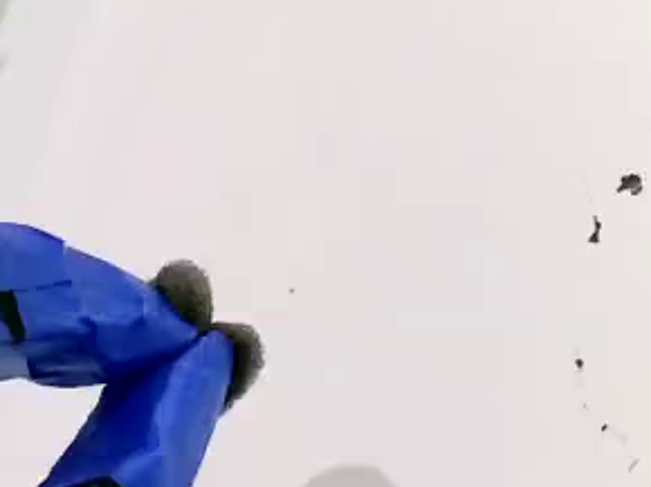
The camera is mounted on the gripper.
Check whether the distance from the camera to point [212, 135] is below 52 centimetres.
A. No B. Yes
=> B.
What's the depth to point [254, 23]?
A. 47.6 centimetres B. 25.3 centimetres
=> B.
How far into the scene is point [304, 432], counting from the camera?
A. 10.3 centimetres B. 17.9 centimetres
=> B.
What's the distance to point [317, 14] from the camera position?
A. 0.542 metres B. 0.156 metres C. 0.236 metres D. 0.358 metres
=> C.
